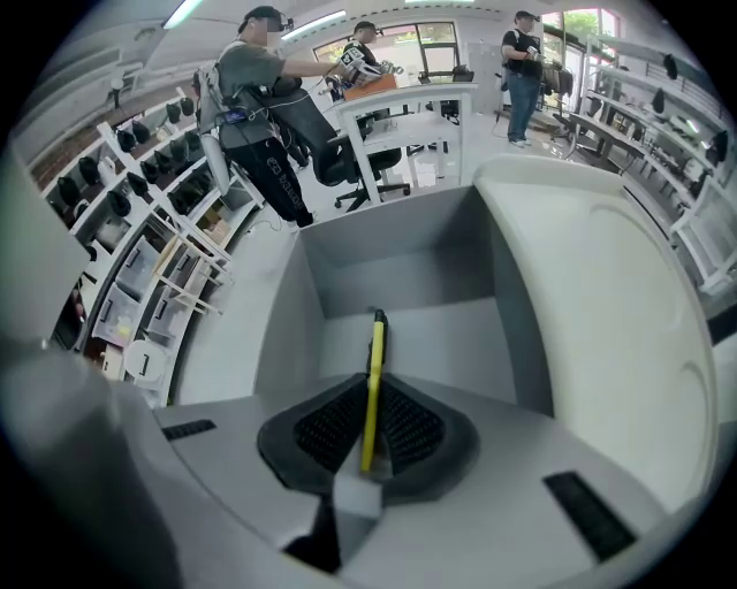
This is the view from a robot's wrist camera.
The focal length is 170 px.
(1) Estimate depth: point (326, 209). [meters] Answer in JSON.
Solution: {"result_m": 1.50}
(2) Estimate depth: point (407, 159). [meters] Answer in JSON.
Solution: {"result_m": 1.68}
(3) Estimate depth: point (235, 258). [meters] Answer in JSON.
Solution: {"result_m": 1.56}
